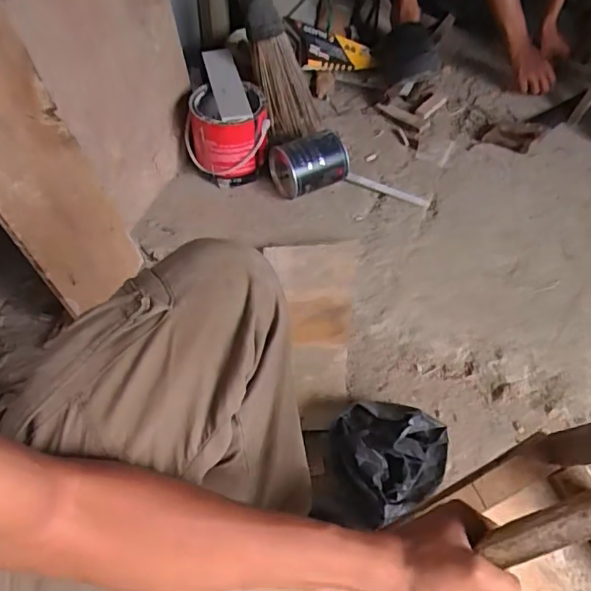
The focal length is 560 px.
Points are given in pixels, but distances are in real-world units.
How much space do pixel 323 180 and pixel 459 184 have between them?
286 mm

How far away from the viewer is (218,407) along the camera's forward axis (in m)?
0.431

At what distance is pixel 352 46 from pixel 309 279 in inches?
27.27

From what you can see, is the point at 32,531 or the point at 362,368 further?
the point at 362,368

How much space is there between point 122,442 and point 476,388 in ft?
2.141

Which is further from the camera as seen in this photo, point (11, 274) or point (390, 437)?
point (11, 274)

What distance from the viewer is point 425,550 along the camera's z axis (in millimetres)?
416

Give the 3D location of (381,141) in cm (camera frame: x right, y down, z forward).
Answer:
(19.3, -34.6, 125.2)

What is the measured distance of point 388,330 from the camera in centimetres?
95.6

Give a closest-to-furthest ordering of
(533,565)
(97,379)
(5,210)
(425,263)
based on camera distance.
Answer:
(97,379) < (533,565) < (5,210) < (425,263)

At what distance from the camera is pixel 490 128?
1.276 meters

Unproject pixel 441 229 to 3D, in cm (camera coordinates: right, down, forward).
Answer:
(28.3, -12.8, 108.9)

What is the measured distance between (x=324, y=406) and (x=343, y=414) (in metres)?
0.036

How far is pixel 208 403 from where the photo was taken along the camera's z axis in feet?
1.409

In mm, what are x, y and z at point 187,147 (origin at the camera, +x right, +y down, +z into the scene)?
(-223, -306, 1142)

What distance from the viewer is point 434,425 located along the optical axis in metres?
0.821

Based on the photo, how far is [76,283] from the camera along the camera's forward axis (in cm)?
85.5

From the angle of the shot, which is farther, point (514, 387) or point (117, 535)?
point (514, 387)

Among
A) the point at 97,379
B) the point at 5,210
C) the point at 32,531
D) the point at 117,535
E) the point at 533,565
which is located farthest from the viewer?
the point at 5,210

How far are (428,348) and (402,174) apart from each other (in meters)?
0.440

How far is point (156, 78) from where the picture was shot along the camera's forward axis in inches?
40.92

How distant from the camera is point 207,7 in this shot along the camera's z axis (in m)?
1.288

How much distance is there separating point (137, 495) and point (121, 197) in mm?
767
